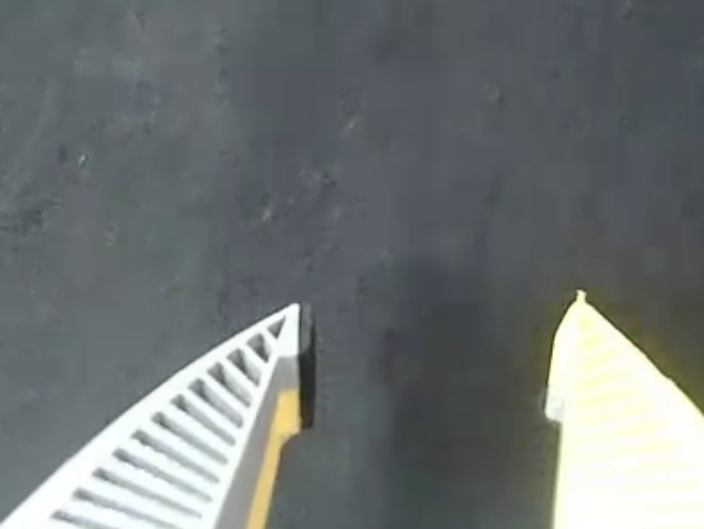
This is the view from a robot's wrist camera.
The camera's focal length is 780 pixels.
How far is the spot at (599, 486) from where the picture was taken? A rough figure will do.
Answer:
9 centimeters
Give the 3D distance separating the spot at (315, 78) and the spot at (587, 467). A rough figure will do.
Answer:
9 centimeters
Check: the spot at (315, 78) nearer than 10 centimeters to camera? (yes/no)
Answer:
No
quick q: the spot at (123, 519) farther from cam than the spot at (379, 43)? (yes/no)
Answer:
No
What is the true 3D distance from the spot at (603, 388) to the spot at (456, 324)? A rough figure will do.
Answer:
4 centimeters
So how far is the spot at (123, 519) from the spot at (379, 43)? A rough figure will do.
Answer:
10 centimeters
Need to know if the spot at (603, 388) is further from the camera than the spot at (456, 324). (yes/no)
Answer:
No
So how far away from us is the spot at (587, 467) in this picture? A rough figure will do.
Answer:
9 centimeters
